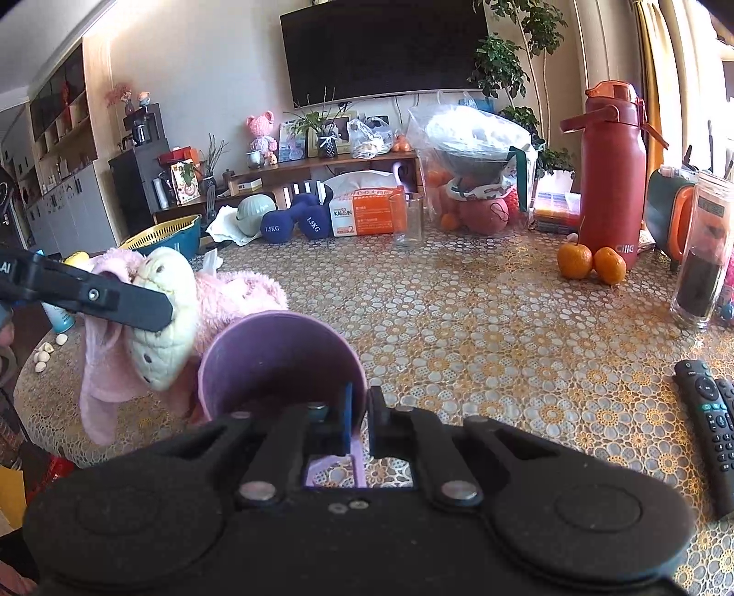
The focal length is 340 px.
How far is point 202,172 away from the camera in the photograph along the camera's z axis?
2.288m

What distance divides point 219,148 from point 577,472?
2.705 meters

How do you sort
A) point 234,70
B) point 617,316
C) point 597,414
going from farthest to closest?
1. point 234,70
2. point 617,316
3. point 597,414

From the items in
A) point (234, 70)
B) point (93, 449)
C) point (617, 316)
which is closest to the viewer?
point (93, 449)

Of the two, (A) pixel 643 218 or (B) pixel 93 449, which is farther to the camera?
(A) pixel 643 218

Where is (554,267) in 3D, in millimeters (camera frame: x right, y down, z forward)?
(271, -65, 421)

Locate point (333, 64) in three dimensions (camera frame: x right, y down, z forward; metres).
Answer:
(-0.159, -1.456, 1.613)

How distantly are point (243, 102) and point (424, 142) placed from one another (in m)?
2.093

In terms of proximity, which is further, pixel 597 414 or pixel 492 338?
pixel 492 338

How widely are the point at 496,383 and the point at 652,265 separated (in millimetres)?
392

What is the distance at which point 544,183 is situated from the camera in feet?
4.639

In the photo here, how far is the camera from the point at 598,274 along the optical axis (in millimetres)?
364

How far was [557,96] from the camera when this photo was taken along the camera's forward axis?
127.2cm

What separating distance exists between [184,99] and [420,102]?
1798 mm

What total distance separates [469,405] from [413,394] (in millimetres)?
46

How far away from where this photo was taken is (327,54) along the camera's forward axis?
1581 mm

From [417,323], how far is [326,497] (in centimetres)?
30.5

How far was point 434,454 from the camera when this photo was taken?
70 mm

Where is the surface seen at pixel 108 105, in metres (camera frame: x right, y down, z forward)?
(-2.339, -1.930, 2.056)

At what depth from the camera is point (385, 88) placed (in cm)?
163.1

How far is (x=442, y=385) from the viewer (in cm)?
27.1

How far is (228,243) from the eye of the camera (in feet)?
2.231

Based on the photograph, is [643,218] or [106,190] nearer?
[643,218]
